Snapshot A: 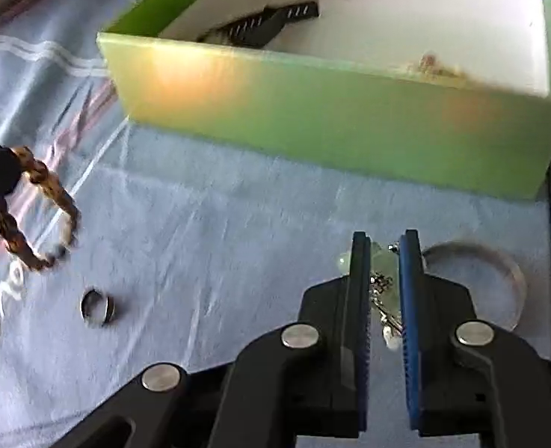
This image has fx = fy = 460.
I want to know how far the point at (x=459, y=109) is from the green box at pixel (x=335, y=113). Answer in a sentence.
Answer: Taking depth into account, the point at (x=459, y=109) and the green box at pixel (x=335, y=113) are 6.3 cm apart.
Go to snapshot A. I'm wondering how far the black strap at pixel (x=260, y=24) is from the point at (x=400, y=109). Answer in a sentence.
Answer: The distance from the point at (x=400, y=109) to the black strap at pixel (x=260, y=24) is 18.2 cm.
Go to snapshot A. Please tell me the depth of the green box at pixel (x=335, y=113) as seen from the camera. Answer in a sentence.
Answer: By my estimate, the green box at pixel (x=335, y=113) is 22.7 cm from the camera.
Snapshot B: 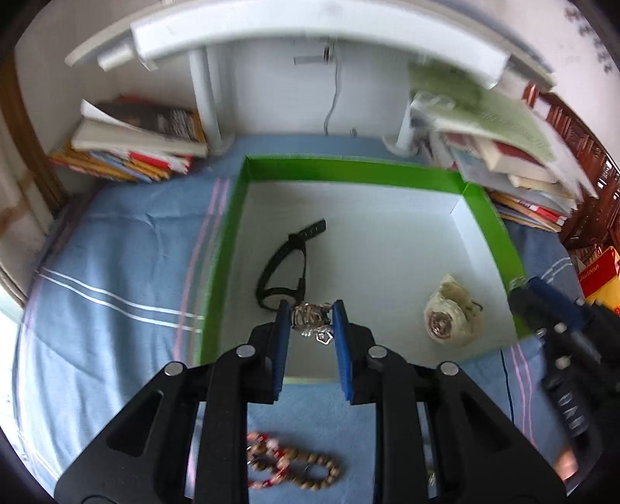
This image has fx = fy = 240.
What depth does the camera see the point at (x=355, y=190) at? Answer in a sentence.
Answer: In camera coordinates, the point at (x=355, y=190) has a depth of 26.1 cm.
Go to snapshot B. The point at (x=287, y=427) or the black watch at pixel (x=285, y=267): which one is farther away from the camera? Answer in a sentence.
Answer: Given the point at (x=287, y=427) and the black watch at pixel (x=285, y=267), the farther one from the lens is the black watch at pixel (x=285, y=267).
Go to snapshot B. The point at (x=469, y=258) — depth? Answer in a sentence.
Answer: By my estimate, the point at (x=469, y=258) is 25.1 cm from the camera.
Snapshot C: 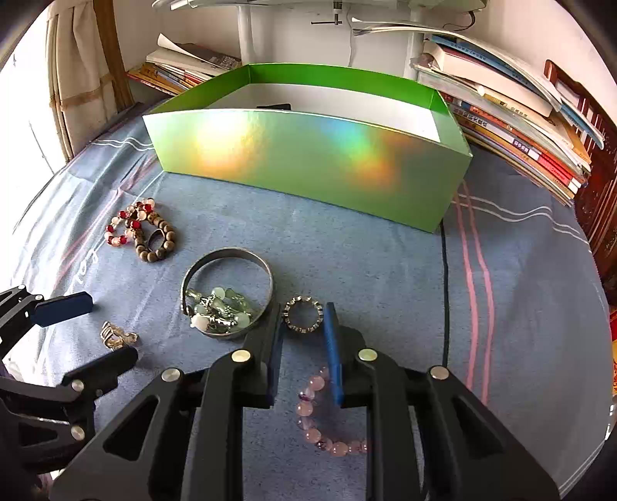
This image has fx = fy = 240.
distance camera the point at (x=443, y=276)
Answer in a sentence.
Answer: From the lens, the point at (x=443, y=276) is about 14.3 cm away.
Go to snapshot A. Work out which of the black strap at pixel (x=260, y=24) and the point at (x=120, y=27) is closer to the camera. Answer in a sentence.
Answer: Of the black strap at pixel (x=260, y=24) and the point at (x=120, y=27), the camera is closer to the point at (x=120, y=27).
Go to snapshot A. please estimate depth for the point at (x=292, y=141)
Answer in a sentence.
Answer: Along the camera's viewing axis, the point at (x=292, y=141) is 25.9 cm out.
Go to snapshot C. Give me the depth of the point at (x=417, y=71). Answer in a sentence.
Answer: The point at (x=417, y=71) has a depth from the camera of 23.6 cm.
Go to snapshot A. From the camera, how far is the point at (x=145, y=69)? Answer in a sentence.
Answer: Along the camera's viewing axis, the point at (x=145, y=69) is 26.2 cm out.
